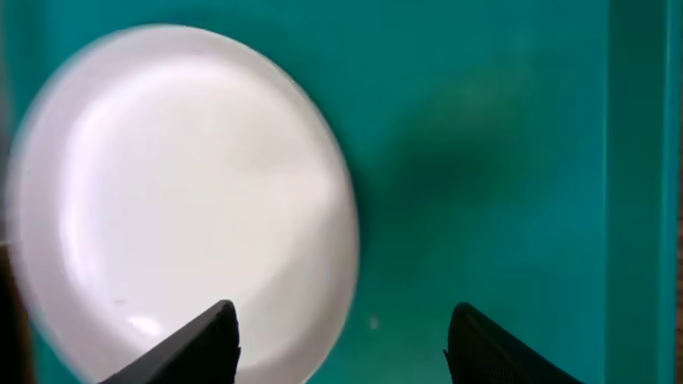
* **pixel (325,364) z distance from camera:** 7.0 inches
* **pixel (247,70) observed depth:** 6.1 inches
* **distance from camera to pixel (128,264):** 7.6 inches
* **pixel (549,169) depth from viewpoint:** 5.8 inches
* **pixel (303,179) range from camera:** 6.3 inches
